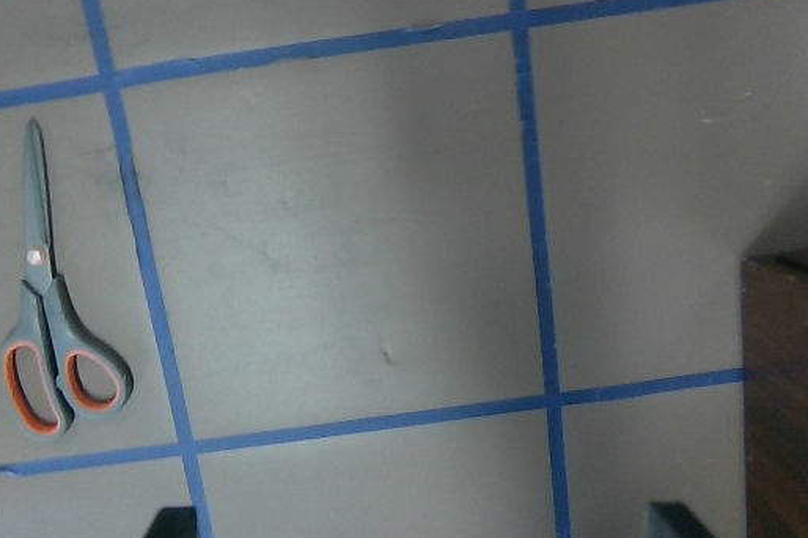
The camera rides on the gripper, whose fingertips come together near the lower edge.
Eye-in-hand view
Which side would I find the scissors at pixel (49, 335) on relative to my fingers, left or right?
left

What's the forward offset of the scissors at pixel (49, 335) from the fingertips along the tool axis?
29.9 cm

